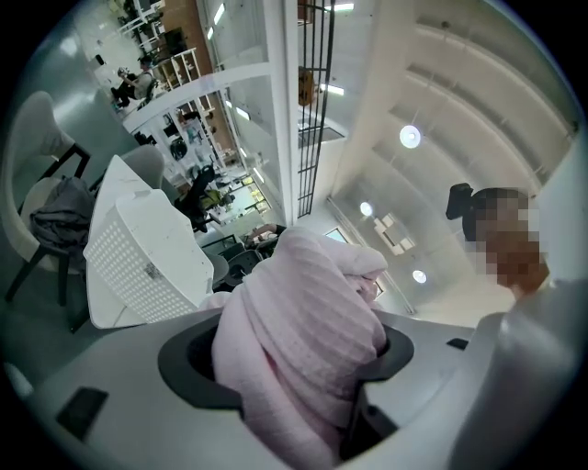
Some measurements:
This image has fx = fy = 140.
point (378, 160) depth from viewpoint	439.4 cm
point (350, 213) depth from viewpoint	619.2 cm
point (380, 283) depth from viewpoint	525.3 cm
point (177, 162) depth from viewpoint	210.1 cm
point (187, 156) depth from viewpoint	219.4 cm
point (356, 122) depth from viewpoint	336.4 cm
